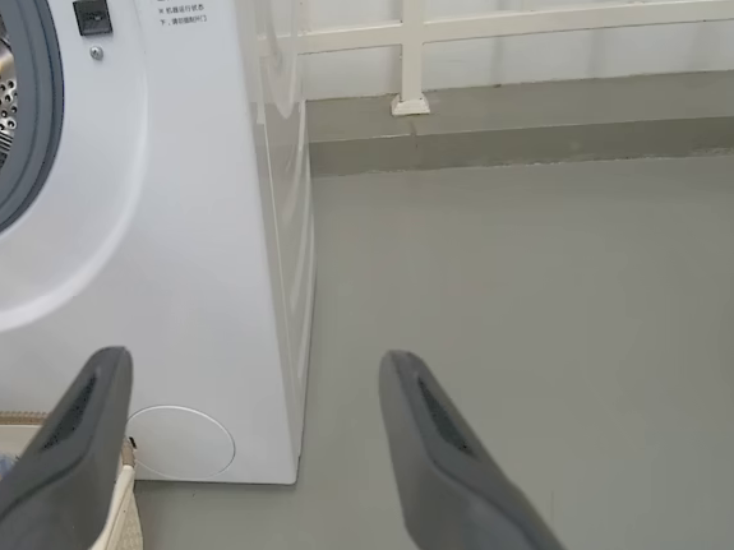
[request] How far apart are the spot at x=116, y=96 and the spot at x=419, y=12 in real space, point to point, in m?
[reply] Roughly 0.859 meters
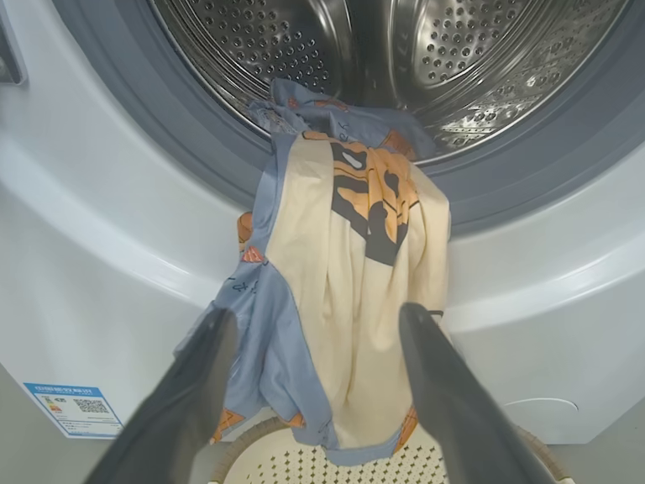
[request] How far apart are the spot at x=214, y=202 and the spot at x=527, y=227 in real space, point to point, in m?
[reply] Roughly 0.191 meters
